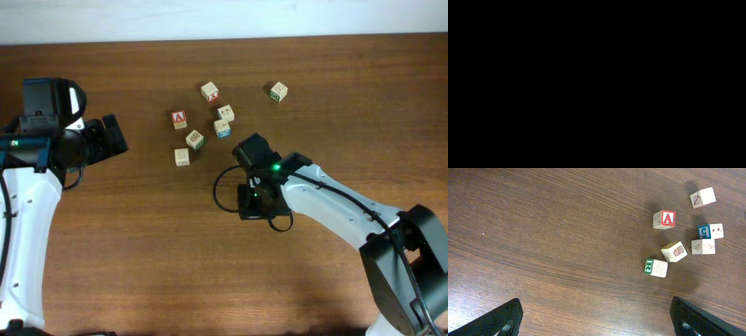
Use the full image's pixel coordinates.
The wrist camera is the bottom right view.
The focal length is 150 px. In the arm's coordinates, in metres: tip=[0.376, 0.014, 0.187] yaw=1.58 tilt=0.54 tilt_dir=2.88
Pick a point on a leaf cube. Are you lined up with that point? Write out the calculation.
Leaf cube: pixel (703, 198)
Where the gripper would land: (579, 276)
Offset right in the picture ≈ 0.251 m
Offset up in the picture ≈ 0.163 m
Picture right, in the arm's axes = (cos(yaw), sin(yaw)) = (cos(1.58), sin(1.58)) = (-0.009, 1.000)
Picture up, in the arm's axes = (-sin(yaw), cos(yaw)) = (-1.000, -0.009)
Move = offset right × picture right + offset up × picture up = 0.251 × (-0.009, 1.000) + 0.163 × (-1.000, -0.009) = (-0.165, 0.250) m
Goal = tip + move = (0.376, 0.014) + (-0.165, 0.250) = (0.211, 0.264) m
Length of the move = √((-0.165)² + 0.250²) = 0.300 m
Lined up (within 0.02 m)? 0.300 ≥ 0.02, so no
